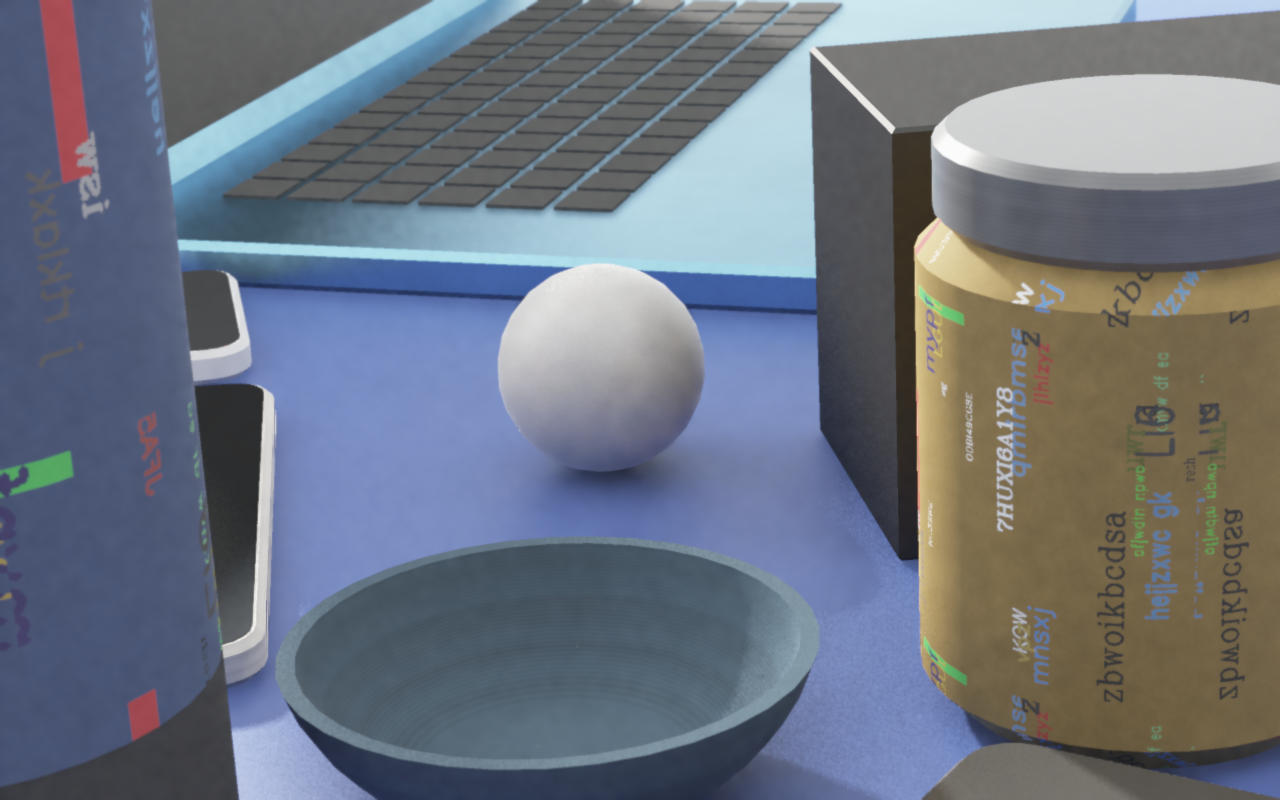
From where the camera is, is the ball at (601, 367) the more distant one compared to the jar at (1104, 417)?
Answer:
Yes.
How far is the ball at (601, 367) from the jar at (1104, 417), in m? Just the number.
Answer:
0.153
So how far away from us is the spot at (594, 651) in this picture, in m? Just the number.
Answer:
0.449
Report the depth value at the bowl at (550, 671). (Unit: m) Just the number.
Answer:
0.448
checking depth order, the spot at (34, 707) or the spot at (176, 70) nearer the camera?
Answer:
spot at (34, 707)
